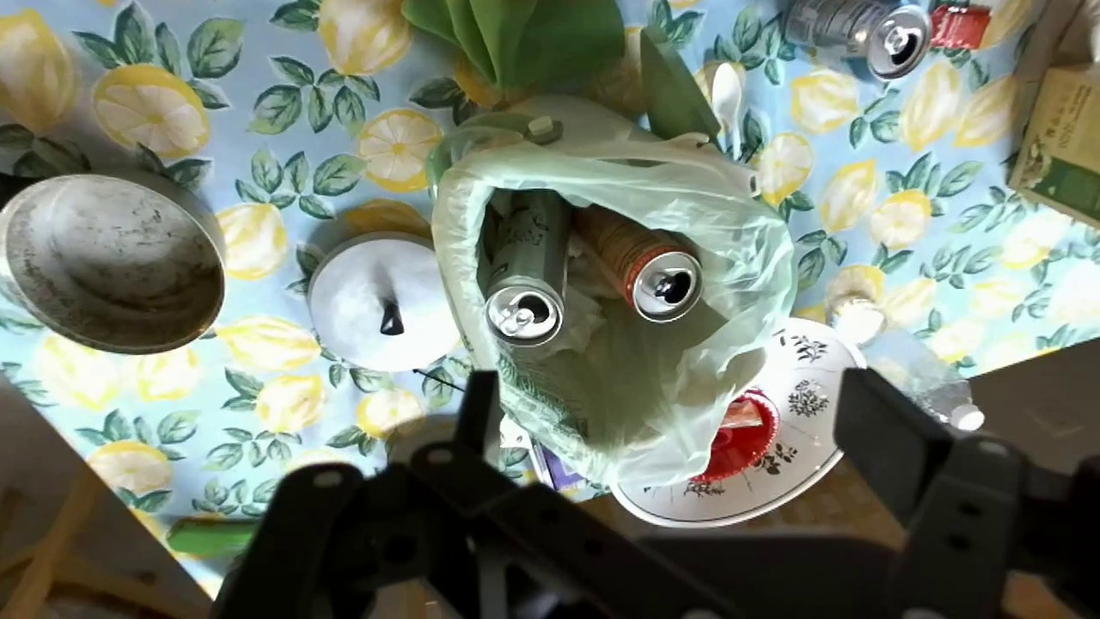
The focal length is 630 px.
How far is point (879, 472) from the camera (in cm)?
14.0
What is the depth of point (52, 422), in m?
0.631
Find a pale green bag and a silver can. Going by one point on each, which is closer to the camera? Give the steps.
Pale green bag: at (620, 402), depth ≈ 53.2 cm
Silver can: at (869, 35), depth ≈ 47.8 cm
Comparison: 47.8 < 53.2
Answer: silver can
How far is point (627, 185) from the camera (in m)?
0.361
